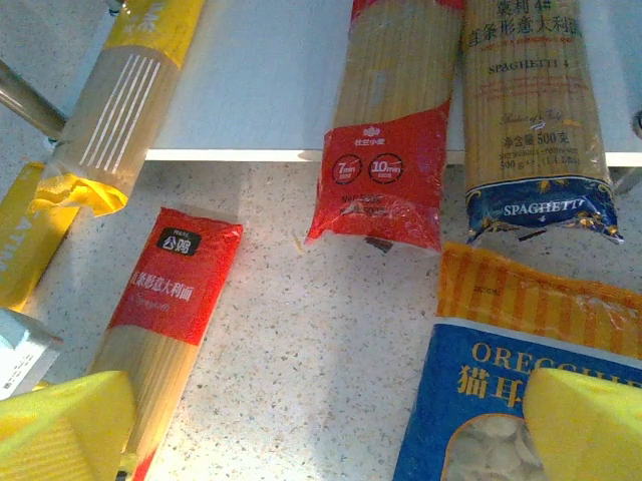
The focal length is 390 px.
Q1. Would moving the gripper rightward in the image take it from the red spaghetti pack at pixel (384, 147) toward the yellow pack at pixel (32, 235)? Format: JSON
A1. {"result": "no"}

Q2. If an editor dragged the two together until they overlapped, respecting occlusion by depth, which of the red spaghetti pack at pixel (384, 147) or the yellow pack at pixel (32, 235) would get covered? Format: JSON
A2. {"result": "the yellow pack"}

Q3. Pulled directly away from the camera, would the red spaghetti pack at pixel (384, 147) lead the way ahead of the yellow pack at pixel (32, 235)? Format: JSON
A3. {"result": "no"}

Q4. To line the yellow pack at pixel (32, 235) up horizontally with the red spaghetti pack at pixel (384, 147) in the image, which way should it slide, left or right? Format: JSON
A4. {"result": "right"}

